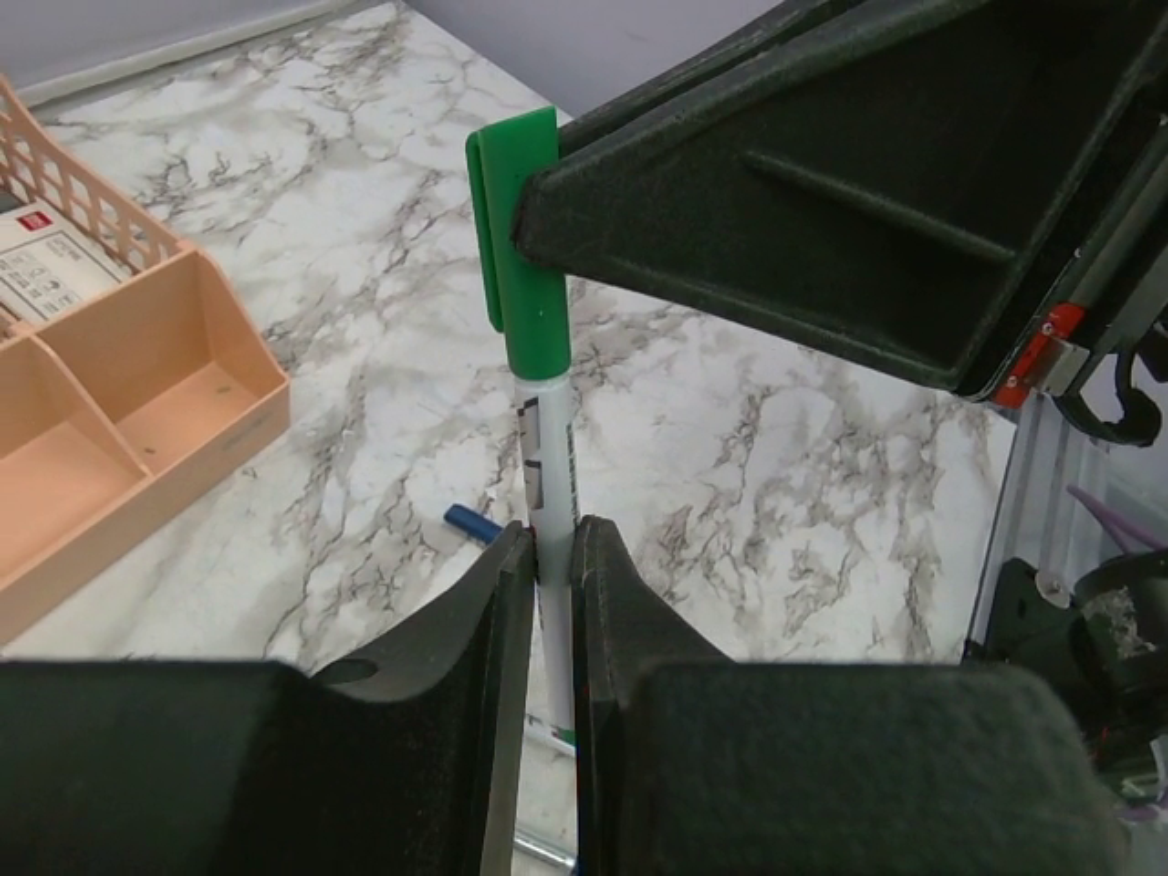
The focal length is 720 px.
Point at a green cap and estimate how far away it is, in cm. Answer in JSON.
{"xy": [517, 146], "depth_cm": 10.2}
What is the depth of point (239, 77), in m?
0.55
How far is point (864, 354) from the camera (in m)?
0.12
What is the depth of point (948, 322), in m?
0.12
